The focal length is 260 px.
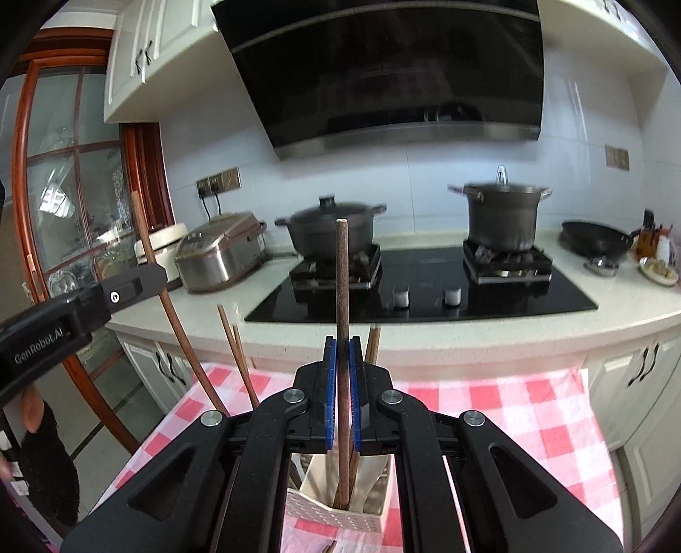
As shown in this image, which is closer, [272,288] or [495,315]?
[495,315]

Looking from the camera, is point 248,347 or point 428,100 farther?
point 428,100

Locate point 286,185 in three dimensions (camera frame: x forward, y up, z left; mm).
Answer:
(958, 372, 217)

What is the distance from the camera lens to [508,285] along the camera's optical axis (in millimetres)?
516

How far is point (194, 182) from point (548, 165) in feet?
4.946

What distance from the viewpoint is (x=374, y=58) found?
1.691 ft

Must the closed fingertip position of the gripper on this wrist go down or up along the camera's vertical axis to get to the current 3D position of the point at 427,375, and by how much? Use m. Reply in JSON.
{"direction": "down", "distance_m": 0.133}

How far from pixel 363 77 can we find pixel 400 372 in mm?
743

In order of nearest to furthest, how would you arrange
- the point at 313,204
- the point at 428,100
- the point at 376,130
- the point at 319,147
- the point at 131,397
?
the point at 428,100, the point at 376,130, the point at 319,147, the point at 313,204, the point at 131,397

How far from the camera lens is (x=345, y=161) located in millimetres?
870

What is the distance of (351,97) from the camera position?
624 mm

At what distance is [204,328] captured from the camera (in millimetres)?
565

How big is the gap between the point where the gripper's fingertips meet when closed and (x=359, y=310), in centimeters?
40.9

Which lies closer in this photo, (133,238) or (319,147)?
(319,147)

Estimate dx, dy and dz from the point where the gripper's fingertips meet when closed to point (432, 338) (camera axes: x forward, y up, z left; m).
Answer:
(0.284, -0.060, -0.150)

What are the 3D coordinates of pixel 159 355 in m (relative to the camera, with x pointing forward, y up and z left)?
(0.678, -0.241, 0.593)

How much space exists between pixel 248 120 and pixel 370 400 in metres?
1.121

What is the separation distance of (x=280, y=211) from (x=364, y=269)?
0.549 meters

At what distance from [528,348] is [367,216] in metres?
0.460

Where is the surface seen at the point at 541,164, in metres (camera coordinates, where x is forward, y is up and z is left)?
(0.679, 0.425, -0.723)

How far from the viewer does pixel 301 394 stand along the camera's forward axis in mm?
79

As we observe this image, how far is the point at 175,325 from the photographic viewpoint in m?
0.145

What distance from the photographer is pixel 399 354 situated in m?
0.410

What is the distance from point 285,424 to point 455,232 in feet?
3.056

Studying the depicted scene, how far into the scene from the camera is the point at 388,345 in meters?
0.420

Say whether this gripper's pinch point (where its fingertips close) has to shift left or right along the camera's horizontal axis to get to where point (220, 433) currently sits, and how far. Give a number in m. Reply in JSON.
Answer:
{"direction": "left", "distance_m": 0.035}

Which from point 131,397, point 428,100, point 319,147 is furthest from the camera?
point 131,397
